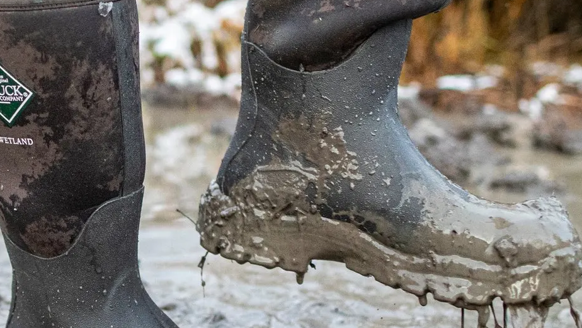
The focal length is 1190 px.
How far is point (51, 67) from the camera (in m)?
0.90
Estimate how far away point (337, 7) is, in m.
0.91
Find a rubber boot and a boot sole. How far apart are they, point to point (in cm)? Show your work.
Rubber boot: pixel (348, 63), depth ≈ 92.3 cm
Boot sole: pixel (379, 257), depth ≈ 92.5 cm
Offset across the image ≈ 15.3 cm
Depth offset = 92.5 − 92.3 = 0.2 cm
Total distance = √(offset across the image² + depth offset²) = √(15.3² + 0.2²) = 15.3 cm
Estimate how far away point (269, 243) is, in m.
0.96
